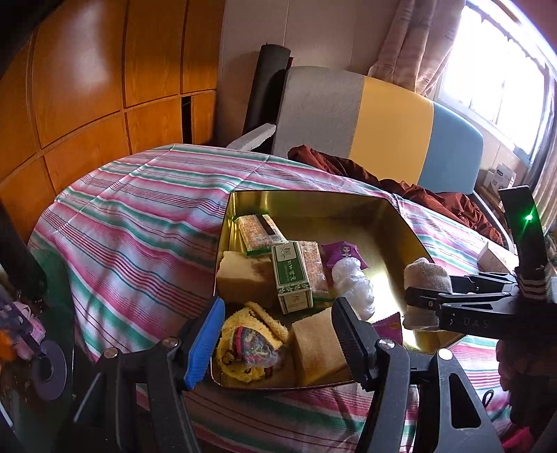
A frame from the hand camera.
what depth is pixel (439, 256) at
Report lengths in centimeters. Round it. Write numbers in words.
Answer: Thirty-three centimetres
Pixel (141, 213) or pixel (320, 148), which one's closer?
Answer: Pixel (141, 213)
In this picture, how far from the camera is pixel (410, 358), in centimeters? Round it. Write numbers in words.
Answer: Six centimetres
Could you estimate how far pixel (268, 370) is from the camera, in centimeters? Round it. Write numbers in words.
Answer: Sixteen centimetres
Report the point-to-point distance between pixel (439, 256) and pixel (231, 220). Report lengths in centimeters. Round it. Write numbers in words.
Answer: Thirty-nine centimetres
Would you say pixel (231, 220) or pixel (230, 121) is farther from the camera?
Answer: Pixel (230, 121)
